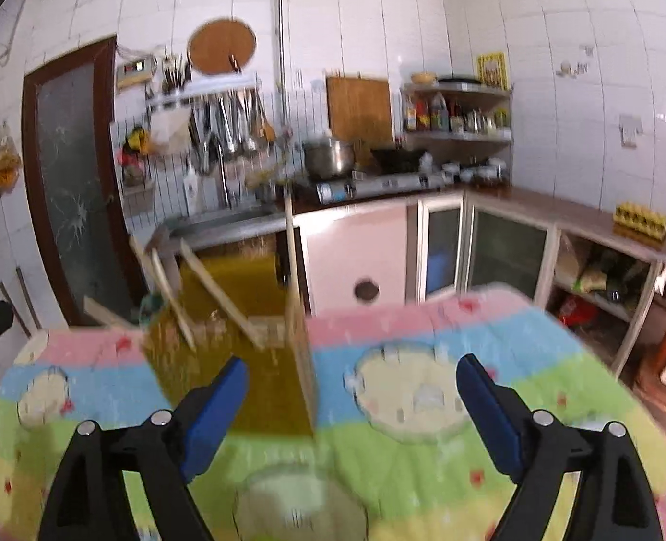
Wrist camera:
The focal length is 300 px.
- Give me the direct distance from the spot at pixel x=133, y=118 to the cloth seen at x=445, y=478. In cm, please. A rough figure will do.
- 174 centimetres.
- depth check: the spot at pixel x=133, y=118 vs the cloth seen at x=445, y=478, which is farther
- The spot at pixel x=133, y=118.
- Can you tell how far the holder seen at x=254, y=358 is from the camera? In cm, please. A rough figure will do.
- 22 centimetres.
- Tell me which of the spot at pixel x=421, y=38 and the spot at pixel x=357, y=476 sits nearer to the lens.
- The spot at pixel x=357, y=476.
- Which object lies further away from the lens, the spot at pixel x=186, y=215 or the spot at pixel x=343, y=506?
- The spot at pixel x=186, y=215.
